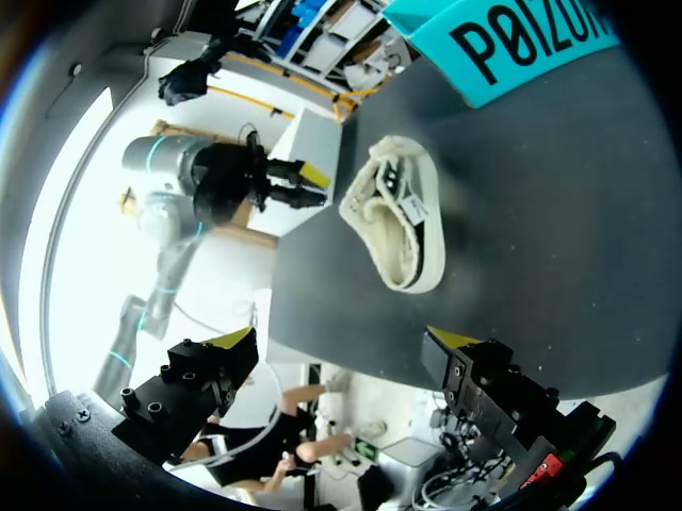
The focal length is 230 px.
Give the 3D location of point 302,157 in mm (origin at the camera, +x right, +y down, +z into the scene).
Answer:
(-99, -243, 532)

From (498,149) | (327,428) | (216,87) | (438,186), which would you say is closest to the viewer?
(498,149)

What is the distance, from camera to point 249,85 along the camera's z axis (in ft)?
5.222

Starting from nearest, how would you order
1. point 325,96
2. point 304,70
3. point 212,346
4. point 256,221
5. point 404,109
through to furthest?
point 212,346
point 404,109
point 256,221
point 304,70
point 325,96

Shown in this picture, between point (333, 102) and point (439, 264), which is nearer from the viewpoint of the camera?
point (439, 264)

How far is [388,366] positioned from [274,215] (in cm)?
53.4

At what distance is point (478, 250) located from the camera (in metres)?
0.227

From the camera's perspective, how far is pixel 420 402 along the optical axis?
843mm

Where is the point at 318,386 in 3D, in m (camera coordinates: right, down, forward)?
(-0.160, 0.922, 1.354)

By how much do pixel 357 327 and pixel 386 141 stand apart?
0.999 ft

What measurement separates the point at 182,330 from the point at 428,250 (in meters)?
1.603

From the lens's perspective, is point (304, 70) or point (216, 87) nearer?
point (216, 87)

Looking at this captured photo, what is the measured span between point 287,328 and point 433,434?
2.706ft

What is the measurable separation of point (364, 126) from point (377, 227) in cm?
36.7

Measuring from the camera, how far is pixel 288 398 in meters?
1.153

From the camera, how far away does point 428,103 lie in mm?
336

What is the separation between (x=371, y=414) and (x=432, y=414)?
1.808ft

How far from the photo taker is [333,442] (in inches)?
36.60

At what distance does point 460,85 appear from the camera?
21.6cm

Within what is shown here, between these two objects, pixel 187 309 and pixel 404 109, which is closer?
pixel 404 109

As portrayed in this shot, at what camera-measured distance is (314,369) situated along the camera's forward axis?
163.0 cm

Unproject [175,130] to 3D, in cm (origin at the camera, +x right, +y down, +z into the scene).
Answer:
(-134.2, -99.2, 125.5)

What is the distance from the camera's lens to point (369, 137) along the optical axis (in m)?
0.490
